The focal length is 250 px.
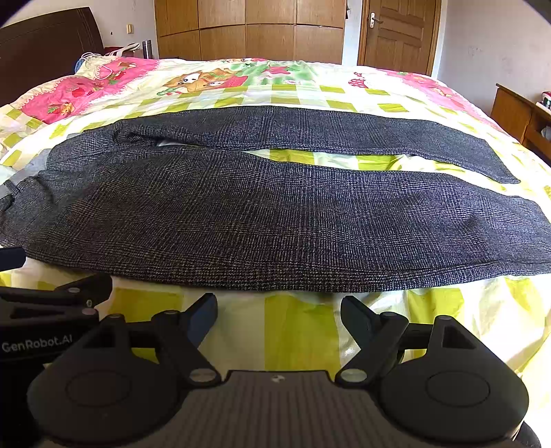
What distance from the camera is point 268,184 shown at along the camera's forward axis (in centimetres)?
21.7

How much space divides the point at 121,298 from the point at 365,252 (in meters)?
0.15

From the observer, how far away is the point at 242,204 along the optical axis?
0.19m

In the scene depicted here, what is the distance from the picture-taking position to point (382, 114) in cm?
35.8

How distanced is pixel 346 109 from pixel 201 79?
1.399 ft

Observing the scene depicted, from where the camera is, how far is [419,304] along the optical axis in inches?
5.12

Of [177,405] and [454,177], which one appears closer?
[177,405]

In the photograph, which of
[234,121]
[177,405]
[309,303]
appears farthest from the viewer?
[234,121]

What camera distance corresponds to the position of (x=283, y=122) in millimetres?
280

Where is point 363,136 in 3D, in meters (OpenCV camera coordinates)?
(0.108, -0.125, 0.289)

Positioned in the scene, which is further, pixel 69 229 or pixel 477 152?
pixel 477 152

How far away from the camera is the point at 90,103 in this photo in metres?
0.54

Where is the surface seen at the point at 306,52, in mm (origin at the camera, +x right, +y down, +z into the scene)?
(248, -1547, 1733)

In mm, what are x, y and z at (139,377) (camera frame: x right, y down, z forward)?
(-34, 34, 49)

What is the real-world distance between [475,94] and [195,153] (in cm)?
252.6

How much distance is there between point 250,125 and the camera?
27.1 cm

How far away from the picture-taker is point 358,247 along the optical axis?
16.1 cm

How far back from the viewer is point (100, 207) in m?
0.18

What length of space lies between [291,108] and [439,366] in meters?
0.36

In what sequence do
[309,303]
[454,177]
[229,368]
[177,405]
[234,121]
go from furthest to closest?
[234,121] → [454,177] → [309,303] → [229,368] → [177,405]

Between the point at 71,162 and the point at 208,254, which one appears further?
the point at 71,162

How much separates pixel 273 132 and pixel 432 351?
0.26m

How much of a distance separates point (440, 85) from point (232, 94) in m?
1.05
